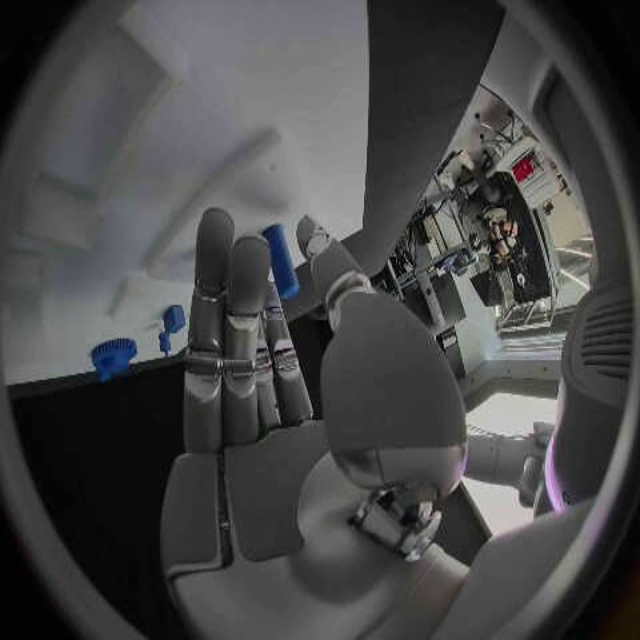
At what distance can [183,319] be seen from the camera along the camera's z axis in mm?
144

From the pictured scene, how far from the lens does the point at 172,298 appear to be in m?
0.13

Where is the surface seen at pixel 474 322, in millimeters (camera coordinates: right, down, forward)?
(3023, 37, 2621)

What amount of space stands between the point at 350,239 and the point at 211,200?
19.9 centimetres

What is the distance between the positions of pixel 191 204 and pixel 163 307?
0.11m

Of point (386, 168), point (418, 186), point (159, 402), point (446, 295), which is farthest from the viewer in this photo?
point (446, 295)

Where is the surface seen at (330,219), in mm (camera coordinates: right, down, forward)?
(14, -77, 161)

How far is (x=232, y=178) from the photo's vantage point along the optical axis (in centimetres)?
7.6

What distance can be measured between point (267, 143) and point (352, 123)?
1.91 inches

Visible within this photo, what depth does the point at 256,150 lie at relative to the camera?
2.72 inches

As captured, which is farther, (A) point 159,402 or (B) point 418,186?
(A) point 159,402

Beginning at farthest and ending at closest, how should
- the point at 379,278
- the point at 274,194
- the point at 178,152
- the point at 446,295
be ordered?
the point at 379,278 → the point at 446,295 → the point at 274,194 → the point at 178,152

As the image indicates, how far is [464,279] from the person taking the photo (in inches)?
101.72

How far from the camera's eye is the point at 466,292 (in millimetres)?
2628

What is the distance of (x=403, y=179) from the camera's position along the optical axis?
151 mm

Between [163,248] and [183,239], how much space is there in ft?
0.05

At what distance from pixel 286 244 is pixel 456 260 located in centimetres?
166.0

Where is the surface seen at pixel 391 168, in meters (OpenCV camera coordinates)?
(0.069, -0.109, 0.132)

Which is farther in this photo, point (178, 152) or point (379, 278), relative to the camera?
point (379, 278)

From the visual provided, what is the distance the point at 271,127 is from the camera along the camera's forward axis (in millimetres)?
62

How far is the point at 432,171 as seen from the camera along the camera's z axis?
0.15 metres

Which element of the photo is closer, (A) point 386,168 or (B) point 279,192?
(B) point 279,192

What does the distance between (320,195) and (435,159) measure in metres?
0.13
